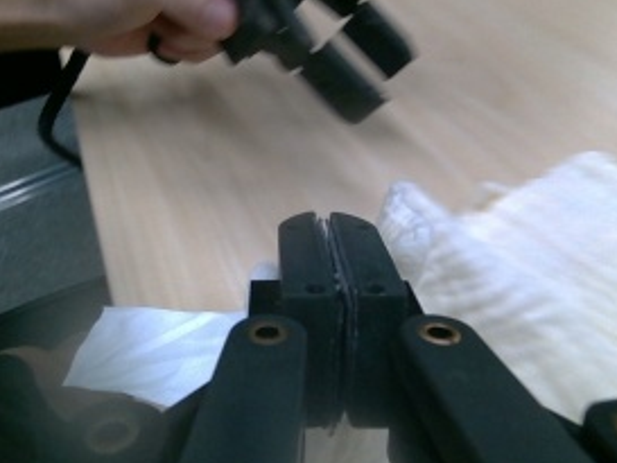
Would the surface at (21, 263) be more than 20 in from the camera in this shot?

Yes.

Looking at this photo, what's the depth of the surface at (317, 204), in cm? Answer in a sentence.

The estimated depth of the surface at (317, 204) from the camera is 25.8 cm.

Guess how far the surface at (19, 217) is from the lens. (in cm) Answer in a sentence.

The surface at (19, 217) is at a depth of 119.6 cm.

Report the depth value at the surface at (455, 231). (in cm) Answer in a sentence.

From the viewpoint of this photo, the surface at (455, 231) is 23.1 cm away.

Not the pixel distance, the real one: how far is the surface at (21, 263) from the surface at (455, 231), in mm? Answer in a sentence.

Taking depth into account, the surface at (21, 263) and the surface at (455, 231) are 1145 mm apart.

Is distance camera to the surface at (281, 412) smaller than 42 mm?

No.

